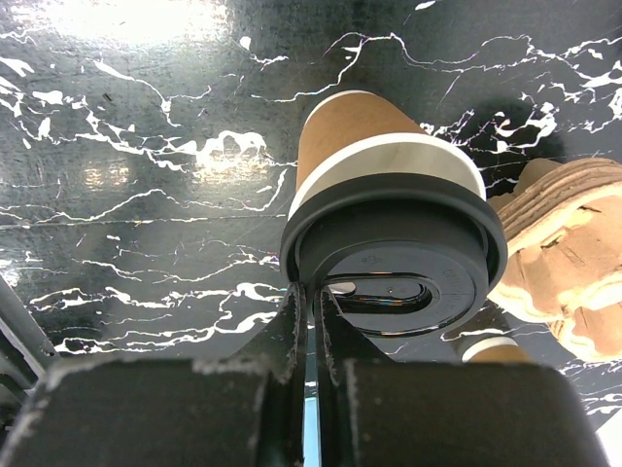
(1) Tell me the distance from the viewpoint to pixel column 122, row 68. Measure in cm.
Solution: 20.0 cm
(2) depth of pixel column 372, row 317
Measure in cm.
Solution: 16.7 cm
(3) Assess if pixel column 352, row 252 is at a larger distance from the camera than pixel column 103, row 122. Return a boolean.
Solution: false
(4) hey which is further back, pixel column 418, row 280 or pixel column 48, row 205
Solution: pixel column 48, row 205
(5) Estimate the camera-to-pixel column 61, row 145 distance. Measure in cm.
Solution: 22.4 cm
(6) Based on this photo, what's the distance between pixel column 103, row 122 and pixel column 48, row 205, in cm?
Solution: 7.7 cm
